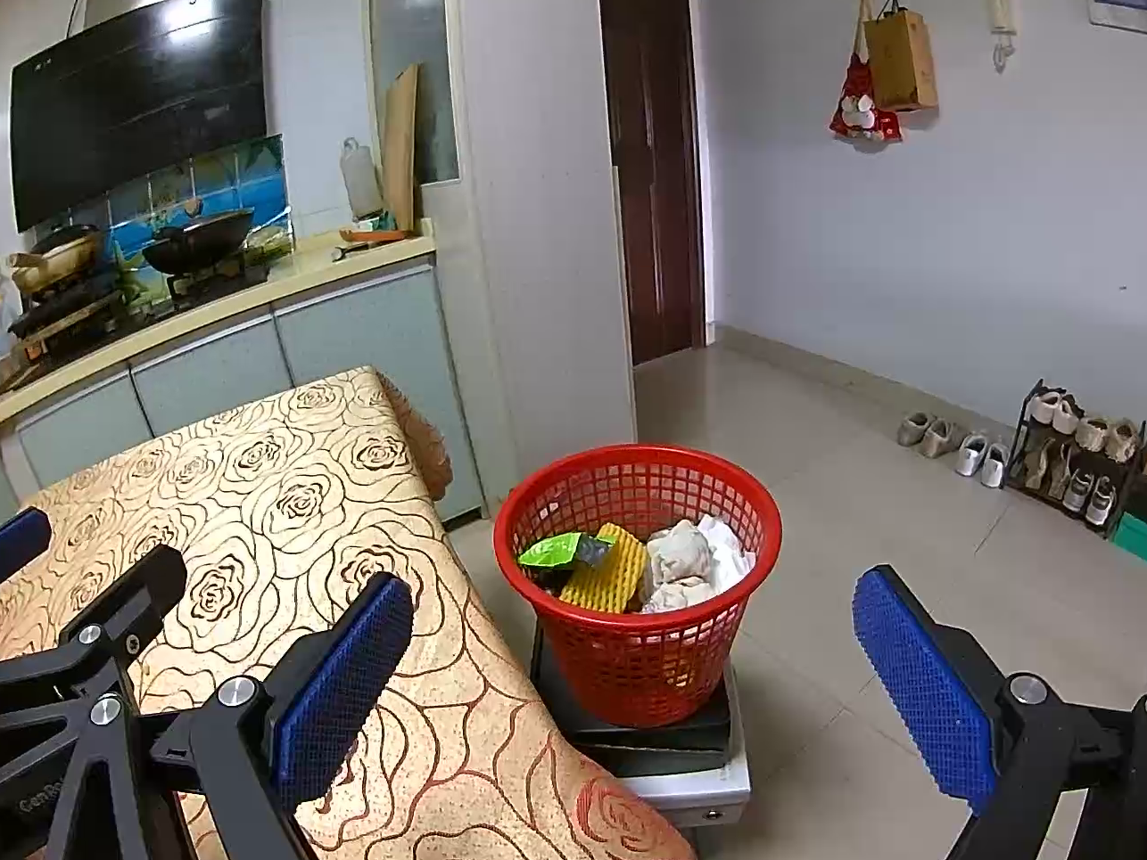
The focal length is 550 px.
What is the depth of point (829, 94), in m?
1.62
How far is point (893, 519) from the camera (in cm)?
133.4
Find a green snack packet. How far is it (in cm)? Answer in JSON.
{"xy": [565, 549], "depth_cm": 37.3}
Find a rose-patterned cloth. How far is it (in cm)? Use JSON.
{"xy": [461, 814], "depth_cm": 19.4}
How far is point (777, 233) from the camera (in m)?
2.08
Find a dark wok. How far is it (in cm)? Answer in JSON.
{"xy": [189, 248], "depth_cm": 88.3}
